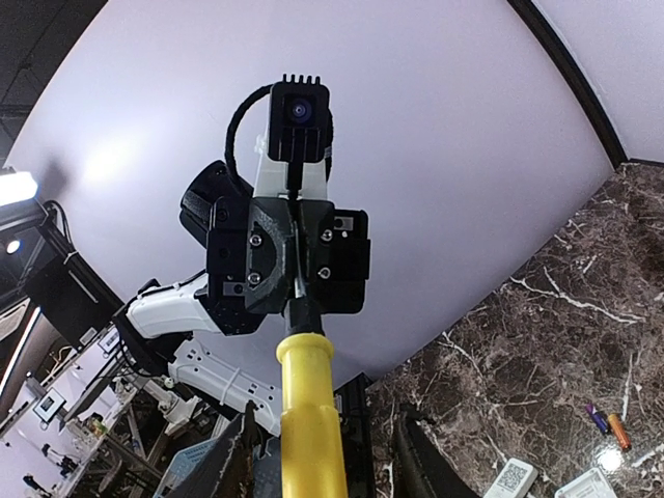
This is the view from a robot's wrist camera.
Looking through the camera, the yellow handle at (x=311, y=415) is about 90 millimeters away.
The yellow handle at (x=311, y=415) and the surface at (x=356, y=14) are 625 millimeters apart.
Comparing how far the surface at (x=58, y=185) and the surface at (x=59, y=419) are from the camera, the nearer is the surface at (x=58, y=185).
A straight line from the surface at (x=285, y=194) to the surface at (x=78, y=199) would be 631 millimeters long.
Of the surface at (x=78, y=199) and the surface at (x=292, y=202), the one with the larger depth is the surface at (x=78, y=199).
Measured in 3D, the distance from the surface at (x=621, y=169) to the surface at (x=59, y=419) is 3938 millimeters.
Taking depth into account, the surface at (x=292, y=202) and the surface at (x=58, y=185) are 684 millimeters apart.
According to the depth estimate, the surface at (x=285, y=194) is 225 millimeters from the camera.
